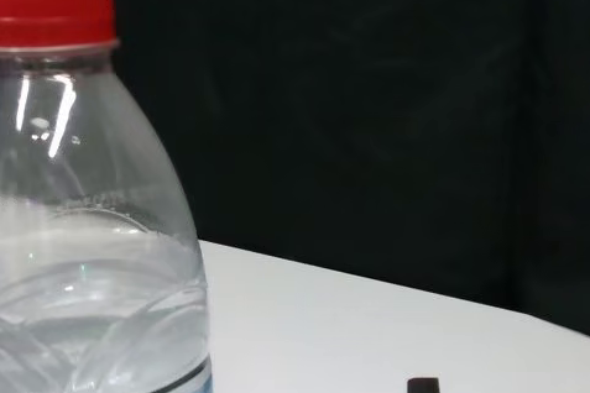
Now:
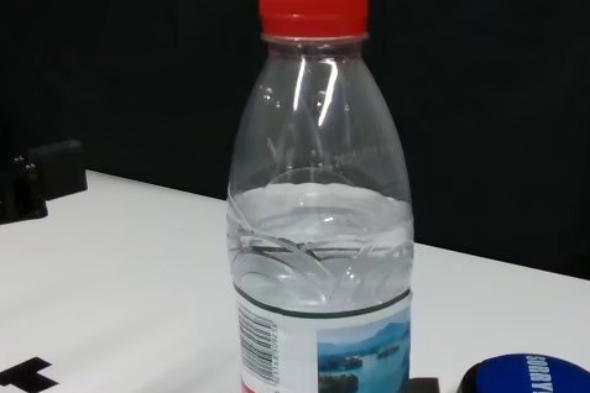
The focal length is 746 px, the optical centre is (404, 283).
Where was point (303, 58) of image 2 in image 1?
[26, 75]
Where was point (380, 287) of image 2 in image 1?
[150, 368]
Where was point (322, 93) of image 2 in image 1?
[51, 120]
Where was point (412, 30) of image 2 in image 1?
[307, 35]
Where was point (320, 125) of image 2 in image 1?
[52, 160]
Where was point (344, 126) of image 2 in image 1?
[87, 162]
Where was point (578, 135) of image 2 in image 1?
[488, 153]
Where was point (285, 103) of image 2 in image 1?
[2, 132]
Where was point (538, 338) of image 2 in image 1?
[439, 379]
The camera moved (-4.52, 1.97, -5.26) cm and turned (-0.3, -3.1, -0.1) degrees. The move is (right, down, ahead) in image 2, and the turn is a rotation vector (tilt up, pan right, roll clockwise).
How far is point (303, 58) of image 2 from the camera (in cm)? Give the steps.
Match in image 1: (26, 75)
Lens distortion: small
With the camera's turn undone = (26, 75) rotated by (0.3, 3.1, 0.1) degrees = (75, 75)
Shift in x = 75 − 303 = -228 px
Pixels from centre = 75 − 404 = -329 px
Depth = (focal length × move right − pixels from centre × move ahead) / shift = (746 × (-4.52) − (-329) × (-5.26)) / (-228) = (-3371.92 − 1730.54) / (-228) = -5102.46 / (-228) = 22.4 cm
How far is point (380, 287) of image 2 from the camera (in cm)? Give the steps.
Match in image 1: (150, 368)
Lens distortion: small
With the camera's turn undone = (150, 368) rotated by (0.3, 3.1, 0.1) degrees = (194, 362)
Shift in x = 194 − 380 = -186 px
Pixels from centre = 194 − 404 = -210 px
Depth = (focal length × move right − pixels from centre × move ahead) / shift = (746 × (-4.52) − (-210) × (-5.26)) / (-186) = (-3371.92 − 1104.6) / (-186) = -4476.52 / (-186) = 24.1 cm
